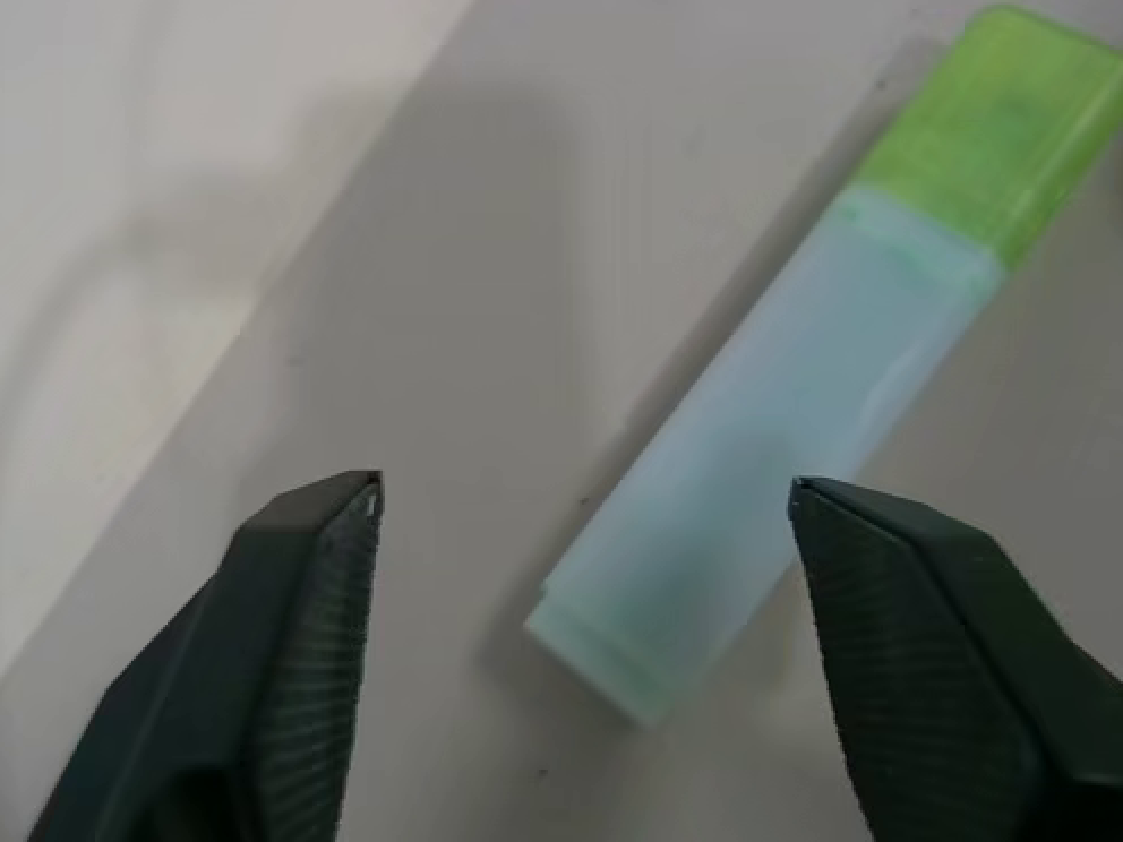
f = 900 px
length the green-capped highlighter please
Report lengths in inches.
Approximately 4.2 in.
